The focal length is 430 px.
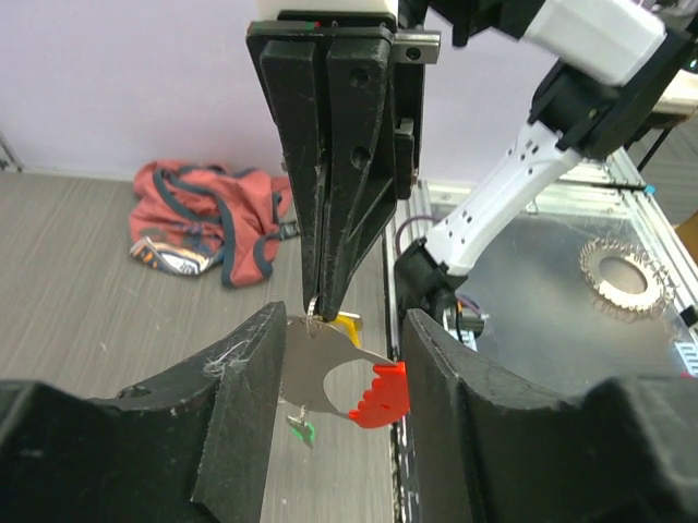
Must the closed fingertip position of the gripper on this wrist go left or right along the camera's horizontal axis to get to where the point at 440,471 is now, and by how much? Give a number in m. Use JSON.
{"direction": "right", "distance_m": 0.021}

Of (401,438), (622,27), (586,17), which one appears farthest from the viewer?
(401,438)

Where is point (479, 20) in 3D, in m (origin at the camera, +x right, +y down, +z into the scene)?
(0.078, -0.146, 0.253)

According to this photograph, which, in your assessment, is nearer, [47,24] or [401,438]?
[401,438]

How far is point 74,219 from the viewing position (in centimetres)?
70.9

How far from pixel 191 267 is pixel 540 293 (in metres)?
0.57

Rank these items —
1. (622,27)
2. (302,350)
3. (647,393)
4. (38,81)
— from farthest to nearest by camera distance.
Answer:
1. (38,81)
2. (622,27)
3. (302,350)
4. (647,393)

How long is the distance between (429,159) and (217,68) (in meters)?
0.41

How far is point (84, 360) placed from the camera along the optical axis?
0.56 m

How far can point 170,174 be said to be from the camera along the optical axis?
2.300 ft

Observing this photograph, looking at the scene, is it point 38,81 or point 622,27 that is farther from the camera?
point 38,81

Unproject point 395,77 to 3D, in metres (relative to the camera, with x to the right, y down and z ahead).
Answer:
(0.021, -0.084, 0.192)

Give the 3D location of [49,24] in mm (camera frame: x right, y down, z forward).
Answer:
(-440, -351, 622)

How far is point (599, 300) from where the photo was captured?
2.362ft

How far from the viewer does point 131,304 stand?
2.046ft

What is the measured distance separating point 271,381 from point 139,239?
24.35 inches

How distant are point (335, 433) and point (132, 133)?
62.8cm

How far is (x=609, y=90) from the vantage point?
393mm

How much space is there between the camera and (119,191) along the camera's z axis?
759 millimetres

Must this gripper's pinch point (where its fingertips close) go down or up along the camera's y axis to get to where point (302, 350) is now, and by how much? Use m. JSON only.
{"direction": "down", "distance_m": 0.027}

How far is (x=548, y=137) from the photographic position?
0.45m

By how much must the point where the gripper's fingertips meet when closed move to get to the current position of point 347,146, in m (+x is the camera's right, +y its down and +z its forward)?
(0.001, -0.066, 0.031)

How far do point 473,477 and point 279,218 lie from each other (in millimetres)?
703

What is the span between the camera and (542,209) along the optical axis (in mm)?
846

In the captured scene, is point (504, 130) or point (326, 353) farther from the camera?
point (504, 130)

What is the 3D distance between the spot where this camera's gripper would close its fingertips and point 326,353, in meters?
0.07

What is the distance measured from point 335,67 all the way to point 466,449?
0.464 ft
